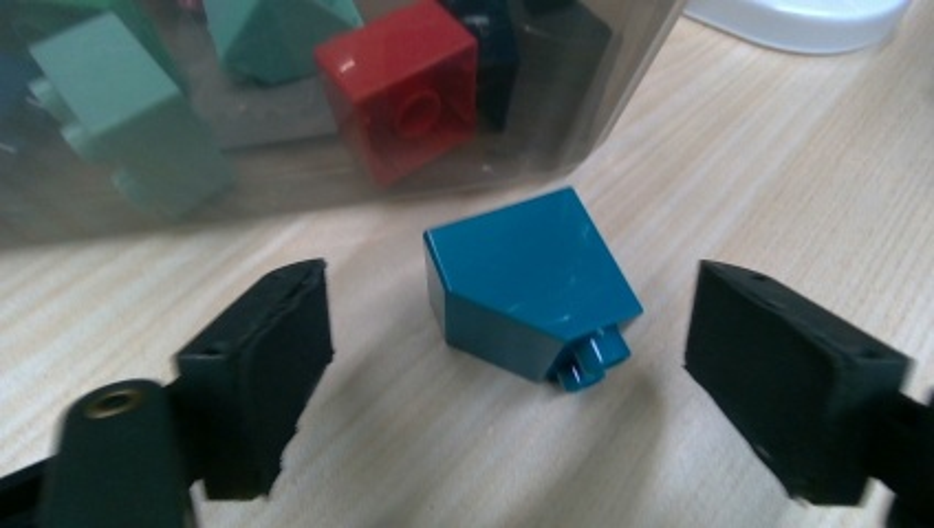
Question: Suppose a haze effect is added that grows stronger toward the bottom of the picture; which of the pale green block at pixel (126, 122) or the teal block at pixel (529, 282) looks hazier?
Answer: the teal block

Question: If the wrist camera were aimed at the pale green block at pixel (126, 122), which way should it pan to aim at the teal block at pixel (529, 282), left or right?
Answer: right

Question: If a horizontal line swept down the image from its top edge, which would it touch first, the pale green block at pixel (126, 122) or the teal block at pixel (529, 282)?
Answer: the pale green block

